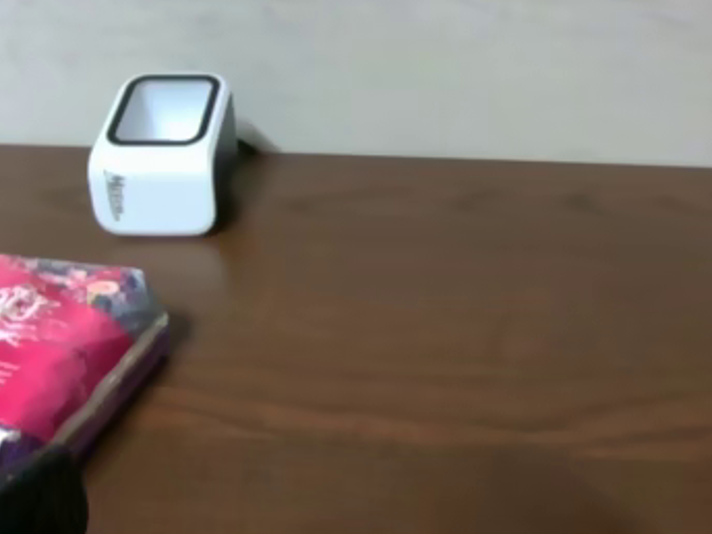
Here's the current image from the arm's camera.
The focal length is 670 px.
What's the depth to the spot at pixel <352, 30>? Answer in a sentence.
From the lens, the spot at pixel <352, 30> is about 55.6cm away.
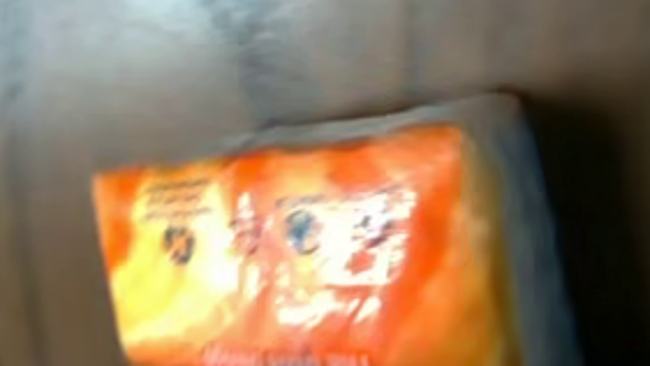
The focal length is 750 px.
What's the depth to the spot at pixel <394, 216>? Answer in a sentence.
From the lens, the spot at pixel <394, 216> is about 6.9cm away.
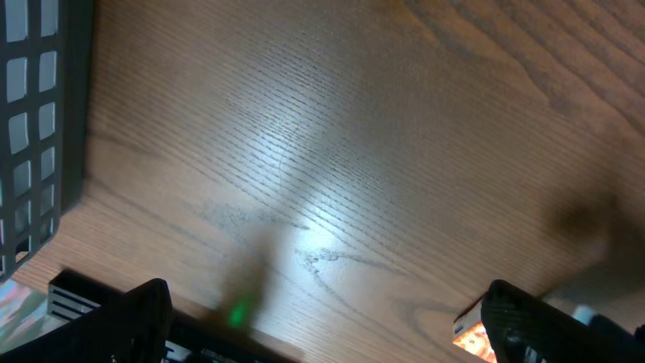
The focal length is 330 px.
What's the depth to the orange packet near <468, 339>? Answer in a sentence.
From the lens, the orange packet near <468, 339> is about 32.1cm away.
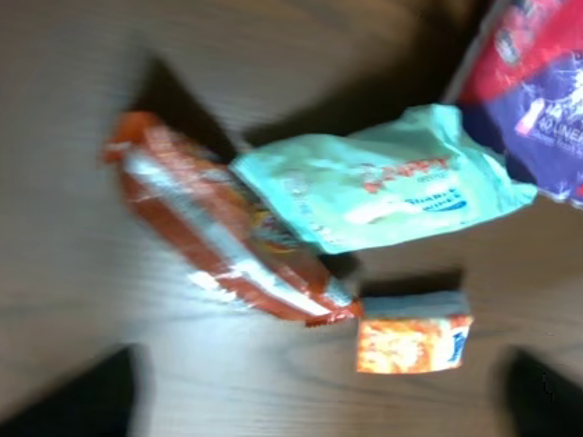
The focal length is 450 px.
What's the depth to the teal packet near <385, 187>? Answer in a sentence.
From the lens, the teal packet near <385, 187> is about 20.2cm away.
